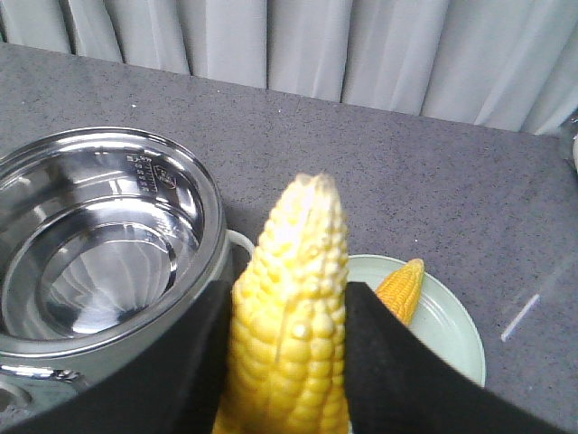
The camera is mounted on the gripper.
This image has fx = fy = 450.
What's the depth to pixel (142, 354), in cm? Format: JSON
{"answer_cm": 8.0}

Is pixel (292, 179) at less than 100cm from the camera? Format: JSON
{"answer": true}

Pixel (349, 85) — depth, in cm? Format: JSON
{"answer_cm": 72.5}

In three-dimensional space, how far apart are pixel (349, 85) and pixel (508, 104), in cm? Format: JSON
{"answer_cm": 24.3}

